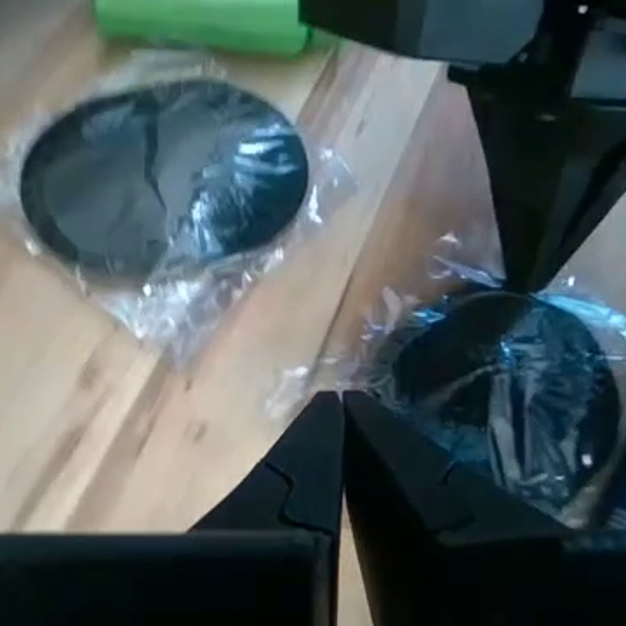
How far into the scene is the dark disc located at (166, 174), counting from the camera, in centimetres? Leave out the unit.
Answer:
19.2
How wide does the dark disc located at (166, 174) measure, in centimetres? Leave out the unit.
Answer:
9.8
